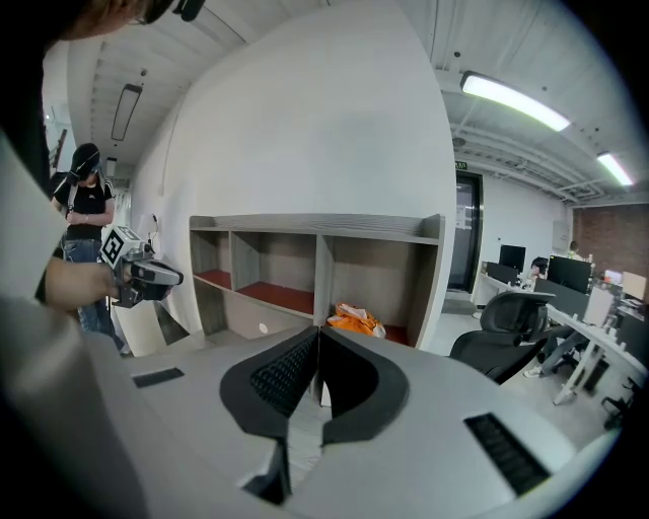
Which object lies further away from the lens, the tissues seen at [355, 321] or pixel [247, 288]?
Comparing pixel [247, 288] and the tissues seen at [355, 321], the more distant object is pixel [247, 288].
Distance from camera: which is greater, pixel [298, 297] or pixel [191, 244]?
Of pixel [298, 297] and pixel [191, 244], the more remote from the camera is pixel [191, 244].
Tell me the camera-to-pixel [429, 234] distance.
The camera sees pixel [429, 234] at a depth of 12.1 inches.
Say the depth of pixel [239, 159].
From the lens, pixel [239, 159] is about 21.9 inches away.
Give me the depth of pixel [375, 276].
The distance between the lens and pixel [375, 276] is 17.2 inches.
